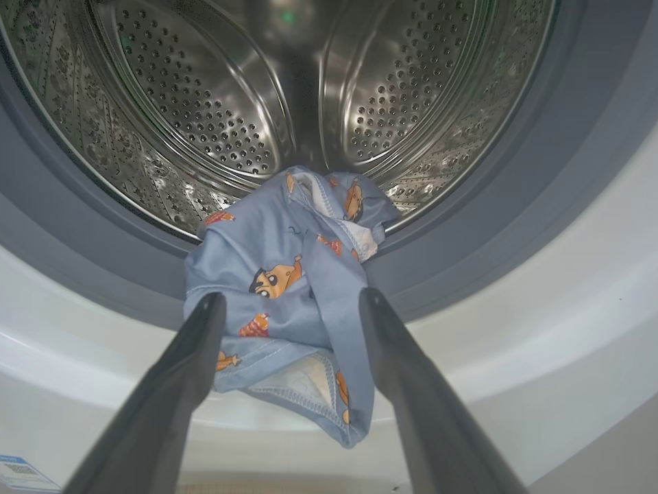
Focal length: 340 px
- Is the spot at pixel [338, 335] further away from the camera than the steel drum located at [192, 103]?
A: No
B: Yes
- A
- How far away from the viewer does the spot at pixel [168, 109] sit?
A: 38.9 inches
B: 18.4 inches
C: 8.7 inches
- B
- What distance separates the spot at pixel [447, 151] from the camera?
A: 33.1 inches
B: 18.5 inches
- B
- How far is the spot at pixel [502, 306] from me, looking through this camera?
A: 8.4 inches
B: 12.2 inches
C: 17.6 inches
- A
